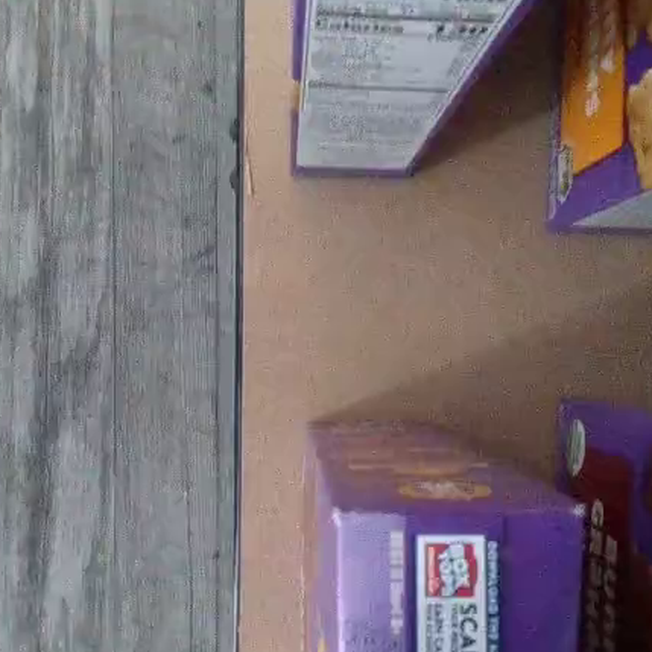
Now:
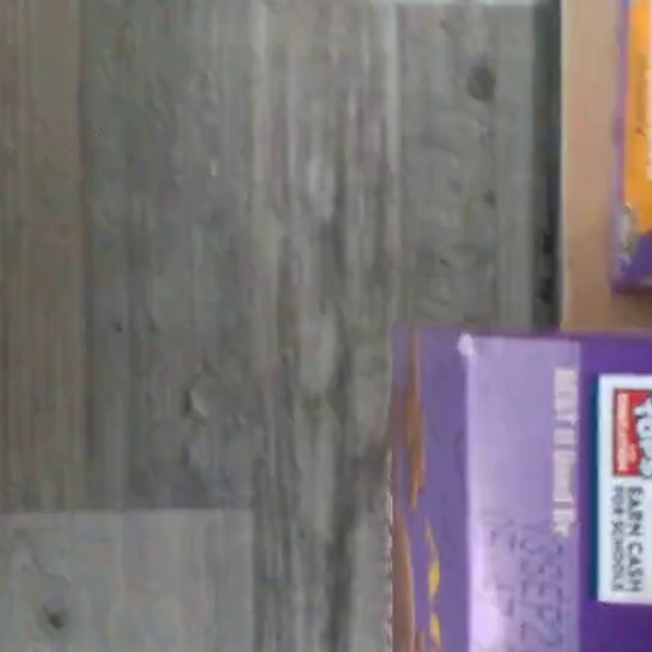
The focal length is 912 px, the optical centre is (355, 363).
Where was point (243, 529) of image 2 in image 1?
out of view
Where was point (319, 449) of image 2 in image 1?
[19, 352]
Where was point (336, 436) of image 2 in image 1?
[37, 339]
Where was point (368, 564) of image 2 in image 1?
[71, 474]
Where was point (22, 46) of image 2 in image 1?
out of view
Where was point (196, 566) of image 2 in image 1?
out of view
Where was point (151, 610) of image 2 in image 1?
out of view
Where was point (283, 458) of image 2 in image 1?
out of view
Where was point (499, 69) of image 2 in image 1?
out of view
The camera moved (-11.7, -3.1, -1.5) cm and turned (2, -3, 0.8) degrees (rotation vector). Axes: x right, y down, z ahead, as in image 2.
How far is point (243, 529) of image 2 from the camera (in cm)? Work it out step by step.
In image 1: out of view, so can't triangulate
Depth by eye ~ 45.3 cm
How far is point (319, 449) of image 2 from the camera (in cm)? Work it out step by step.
In image 1: (19, 352)
Lens distortion: small
With the camera's turn undone = (19, 352) rotated by (-2, 3, -0.8) degrees = (72, 388)
Parallax in x = 72 - 319 = -247 px
Pixels from centre = 72 - 355 = -283 px
Depth = (focal length * move right - pixels from centre * move ahead) / parallax = (912 * (-11.7) - (-283) * (-1.5)) / (-247) = (-10670.4 - 424.5) / (-247) = -11094.9 / (-247) = 44.9 cm
